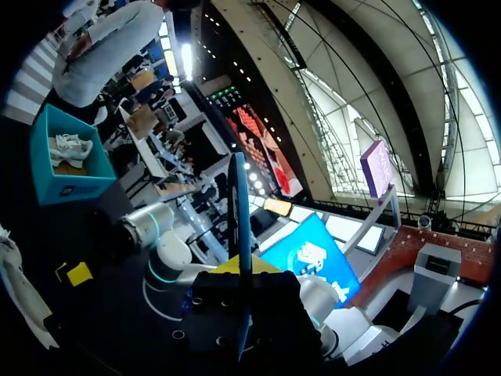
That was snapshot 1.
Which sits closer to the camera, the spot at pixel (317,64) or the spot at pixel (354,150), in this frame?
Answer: spot at pixel (317,64)
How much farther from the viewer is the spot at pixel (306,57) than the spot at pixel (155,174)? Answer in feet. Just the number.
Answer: 7.7
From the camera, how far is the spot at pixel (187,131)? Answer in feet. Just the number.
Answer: 19.0
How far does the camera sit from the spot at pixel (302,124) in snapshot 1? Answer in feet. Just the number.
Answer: 19.7
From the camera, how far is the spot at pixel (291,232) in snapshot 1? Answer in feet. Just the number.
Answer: 4.4
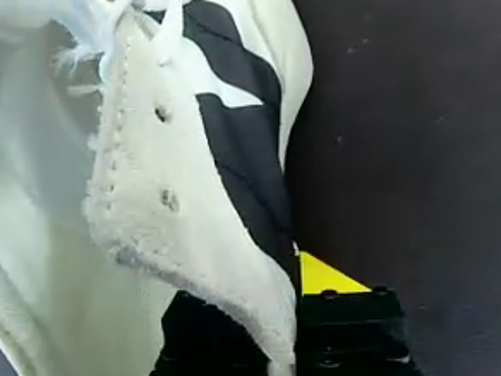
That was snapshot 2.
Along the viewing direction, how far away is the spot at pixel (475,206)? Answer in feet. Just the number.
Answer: 0.5
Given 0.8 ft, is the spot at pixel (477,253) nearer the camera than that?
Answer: Yes.
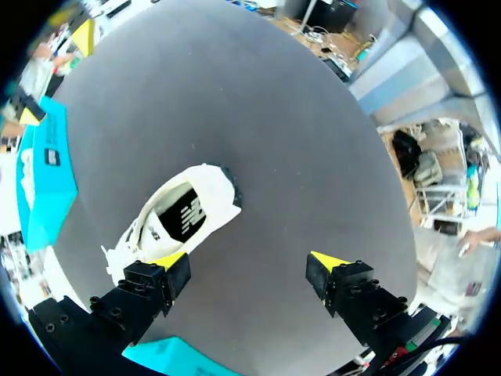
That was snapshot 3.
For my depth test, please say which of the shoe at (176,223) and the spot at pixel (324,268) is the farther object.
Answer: shoe at (176,223)
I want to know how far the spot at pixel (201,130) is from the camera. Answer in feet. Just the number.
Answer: 0.8
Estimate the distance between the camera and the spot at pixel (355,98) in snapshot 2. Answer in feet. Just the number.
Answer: 0.5
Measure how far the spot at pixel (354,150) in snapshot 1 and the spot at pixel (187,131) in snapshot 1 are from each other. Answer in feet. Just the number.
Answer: 20.8
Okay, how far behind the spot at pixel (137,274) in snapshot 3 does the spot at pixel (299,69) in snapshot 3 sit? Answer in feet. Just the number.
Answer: 0.7
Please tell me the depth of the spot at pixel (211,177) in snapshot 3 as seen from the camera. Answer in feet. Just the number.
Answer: 0.5
